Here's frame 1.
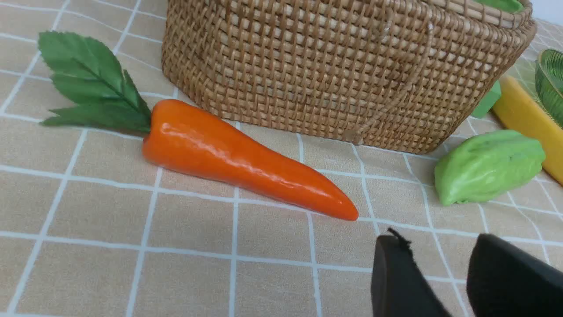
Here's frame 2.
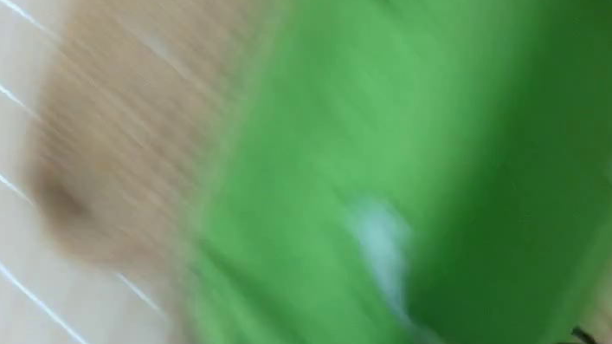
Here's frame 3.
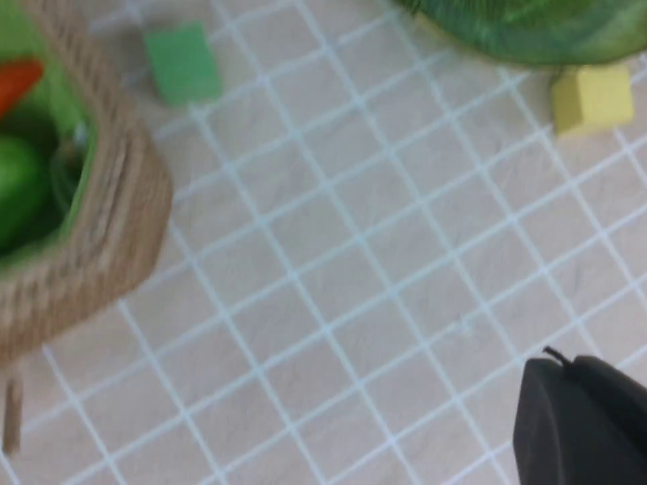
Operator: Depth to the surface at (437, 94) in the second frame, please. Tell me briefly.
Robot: 31.6cm or so.
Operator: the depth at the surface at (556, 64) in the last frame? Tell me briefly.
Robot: 37.2cm, roughly.
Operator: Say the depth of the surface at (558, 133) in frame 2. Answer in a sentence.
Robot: I'd say 29.3cm.
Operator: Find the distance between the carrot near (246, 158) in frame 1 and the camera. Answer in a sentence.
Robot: Its depth is about 23.5cm.
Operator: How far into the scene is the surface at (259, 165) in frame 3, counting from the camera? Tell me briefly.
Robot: About 37.5cm from the camera.
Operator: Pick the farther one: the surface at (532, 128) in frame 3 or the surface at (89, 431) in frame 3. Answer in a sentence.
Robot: The surface at (532, 128) in frame 3 is more distant.
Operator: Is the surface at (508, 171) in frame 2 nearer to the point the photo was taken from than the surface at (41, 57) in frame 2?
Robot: Yes
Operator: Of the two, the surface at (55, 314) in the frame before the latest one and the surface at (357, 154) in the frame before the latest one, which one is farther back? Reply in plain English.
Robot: Farther: the surface at (55, 314) in the frame before the latest one
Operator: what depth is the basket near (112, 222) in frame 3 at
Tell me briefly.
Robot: Maybe 24.7cm.
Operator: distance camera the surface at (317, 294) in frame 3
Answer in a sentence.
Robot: It's about 36.8cm away.
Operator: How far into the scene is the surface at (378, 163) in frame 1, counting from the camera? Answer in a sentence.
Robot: Its depth is about 31.0cm.
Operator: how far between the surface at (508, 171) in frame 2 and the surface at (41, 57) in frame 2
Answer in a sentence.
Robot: I'd say 32.1cm.
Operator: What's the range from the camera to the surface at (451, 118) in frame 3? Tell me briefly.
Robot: 39.4cm or so.
